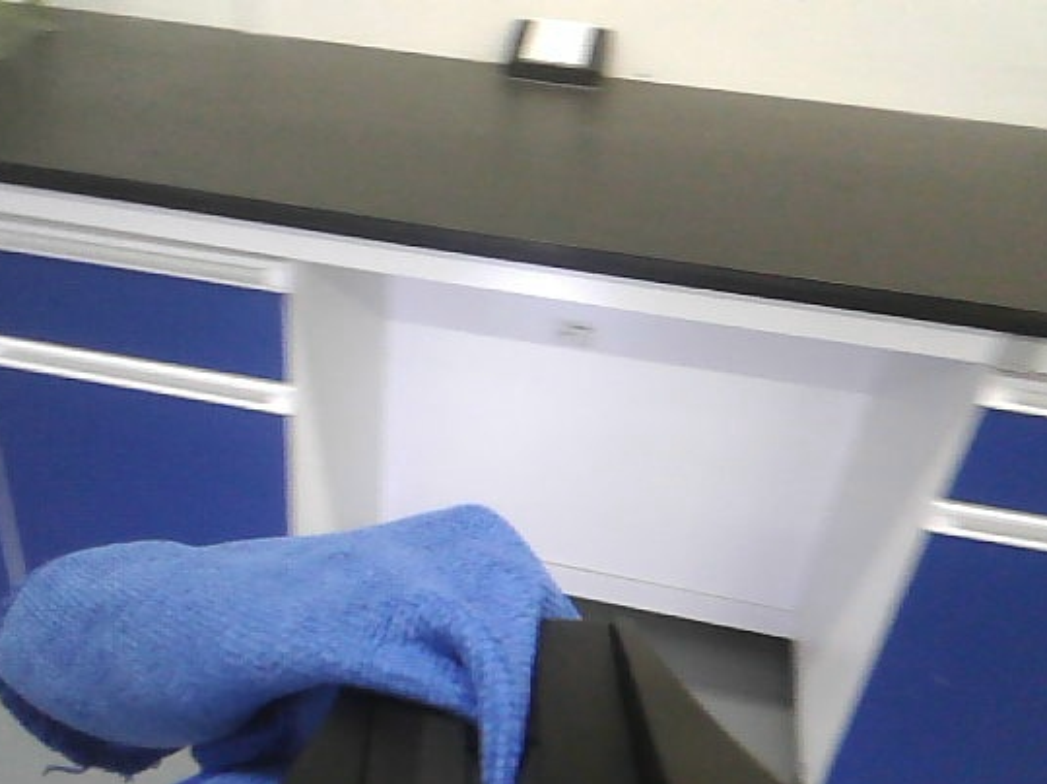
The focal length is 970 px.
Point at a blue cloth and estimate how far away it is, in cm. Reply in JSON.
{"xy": [269, 629], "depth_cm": 11.1}
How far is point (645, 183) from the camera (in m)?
1.06
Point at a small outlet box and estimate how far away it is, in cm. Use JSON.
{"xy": [558, 47], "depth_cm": 144.6}
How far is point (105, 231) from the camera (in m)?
1.00
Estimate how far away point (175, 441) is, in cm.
113.2
